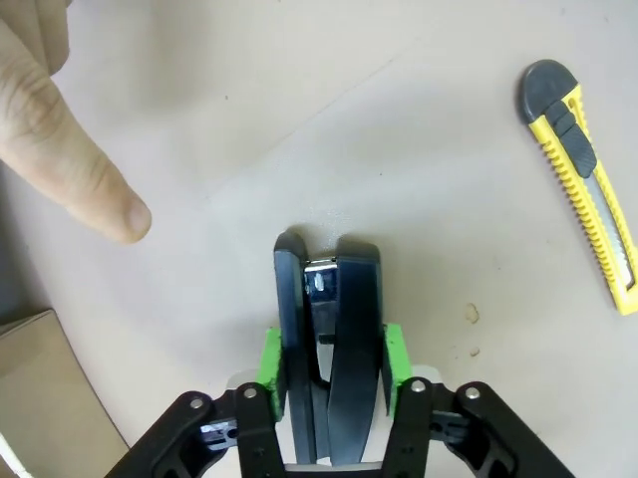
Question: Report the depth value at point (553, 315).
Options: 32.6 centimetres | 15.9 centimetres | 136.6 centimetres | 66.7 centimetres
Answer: 15.9 centimetres

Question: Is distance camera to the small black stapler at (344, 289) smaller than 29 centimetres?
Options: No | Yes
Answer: Yes

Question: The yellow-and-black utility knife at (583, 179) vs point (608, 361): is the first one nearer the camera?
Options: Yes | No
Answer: Yes

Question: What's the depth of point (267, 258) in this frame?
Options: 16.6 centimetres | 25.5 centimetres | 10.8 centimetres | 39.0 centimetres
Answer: 16.6 centimetres

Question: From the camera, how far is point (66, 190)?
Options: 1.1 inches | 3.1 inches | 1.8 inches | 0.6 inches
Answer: 3.1 inches

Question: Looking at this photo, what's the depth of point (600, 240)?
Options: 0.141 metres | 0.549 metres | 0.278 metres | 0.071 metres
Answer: 0.141 metres

